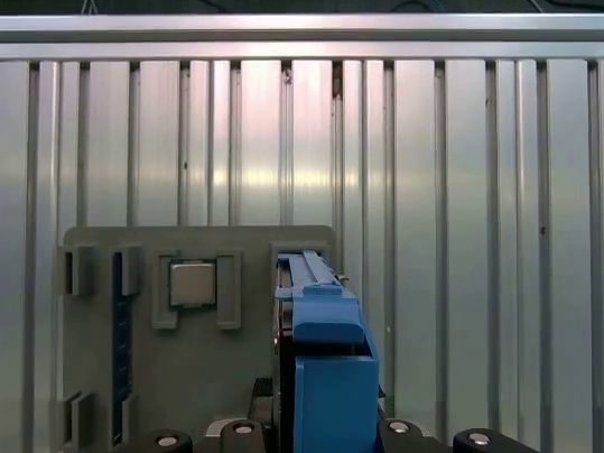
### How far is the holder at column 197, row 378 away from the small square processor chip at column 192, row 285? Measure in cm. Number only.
7.2

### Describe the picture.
A blue gripper reaches over a grey plate holding a small square chip, on a ridged metal surface.

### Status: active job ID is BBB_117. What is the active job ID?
BBB_117

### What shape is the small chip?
The chip is roughly square.

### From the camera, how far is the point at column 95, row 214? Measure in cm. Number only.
34.1

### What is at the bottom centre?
It is a blue gripper part, seemingly belonging to the robot.

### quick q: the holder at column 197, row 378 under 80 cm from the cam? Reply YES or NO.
YES

